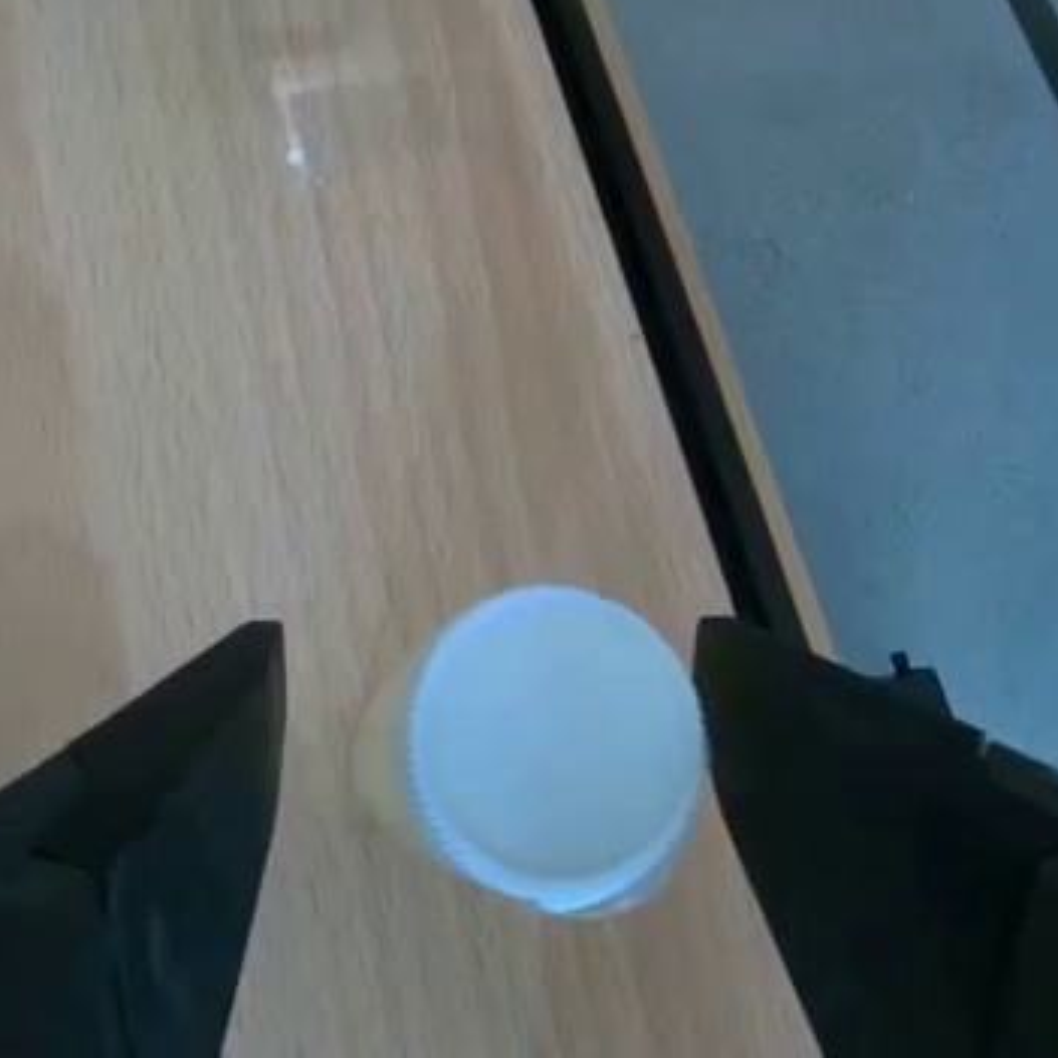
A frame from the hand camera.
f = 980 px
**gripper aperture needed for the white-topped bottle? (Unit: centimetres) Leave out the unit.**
2.7

